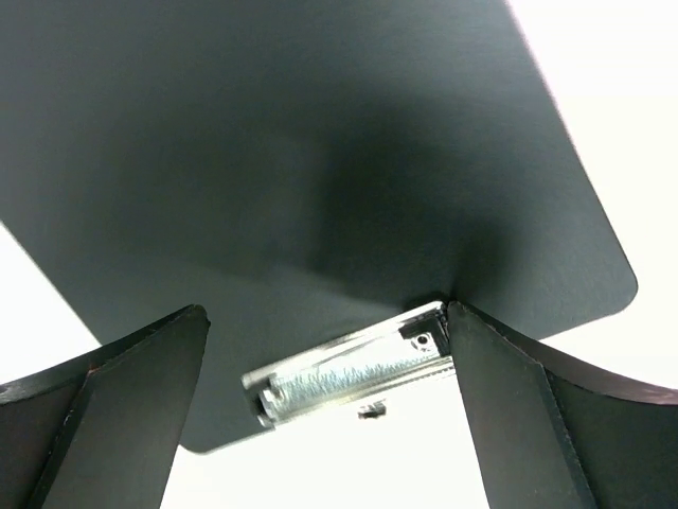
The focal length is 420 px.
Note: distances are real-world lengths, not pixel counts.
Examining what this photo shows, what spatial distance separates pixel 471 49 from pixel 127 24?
4.33 inches

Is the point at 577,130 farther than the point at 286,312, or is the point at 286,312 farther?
the point at 286,312

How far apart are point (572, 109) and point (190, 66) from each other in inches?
4.66

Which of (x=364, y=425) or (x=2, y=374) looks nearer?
(x=364, y=425)

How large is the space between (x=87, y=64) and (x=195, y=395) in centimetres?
15.0

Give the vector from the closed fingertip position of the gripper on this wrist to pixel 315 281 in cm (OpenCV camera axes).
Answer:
(-0.5, -1.0, 1.1)

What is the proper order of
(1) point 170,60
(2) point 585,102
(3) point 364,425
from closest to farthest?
1. (2) point 585,102
2. (1) point 170,60
3. (3) point 364,425

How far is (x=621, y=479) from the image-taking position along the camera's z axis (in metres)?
0.06

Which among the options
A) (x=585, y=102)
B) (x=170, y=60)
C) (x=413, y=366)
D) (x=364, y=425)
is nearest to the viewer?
(x=585, y=102)

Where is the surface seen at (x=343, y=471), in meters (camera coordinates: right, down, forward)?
(0.001, 0.104, 0.202)

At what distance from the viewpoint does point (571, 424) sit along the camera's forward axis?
0.227 feet

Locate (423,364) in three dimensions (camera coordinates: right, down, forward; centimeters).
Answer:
(3.2, 4.2, 16.3)

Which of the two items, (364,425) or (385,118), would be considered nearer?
(385,118)

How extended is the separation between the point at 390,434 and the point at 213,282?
101 mm

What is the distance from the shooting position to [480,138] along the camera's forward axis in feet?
0.41

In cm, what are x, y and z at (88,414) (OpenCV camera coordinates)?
(-4.9, 3.0, 8.0)

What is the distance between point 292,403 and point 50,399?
0.13 metres

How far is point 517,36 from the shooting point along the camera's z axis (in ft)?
0.37

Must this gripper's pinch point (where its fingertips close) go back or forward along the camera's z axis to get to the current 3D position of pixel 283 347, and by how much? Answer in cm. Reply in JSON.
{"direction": "forward", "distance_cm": 2.9}

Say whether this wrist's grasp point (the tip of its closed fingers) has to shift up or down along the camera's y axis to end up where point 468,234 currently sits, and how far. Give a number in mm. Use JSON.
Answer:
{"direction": "up", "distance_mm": 27}

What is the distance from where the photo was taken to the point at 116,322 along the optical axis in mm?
199

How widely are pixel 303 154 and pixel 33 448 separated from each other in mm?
105

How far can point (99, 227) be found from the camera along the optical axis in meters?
0.18

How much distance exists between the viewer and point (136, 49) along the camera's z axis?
139 millimetres

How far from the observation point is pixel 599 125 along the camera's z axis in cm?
11.6

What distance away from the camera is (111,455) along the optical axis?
8.8 cm

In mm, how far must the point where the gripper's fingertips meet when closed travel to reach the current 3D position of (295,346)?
35
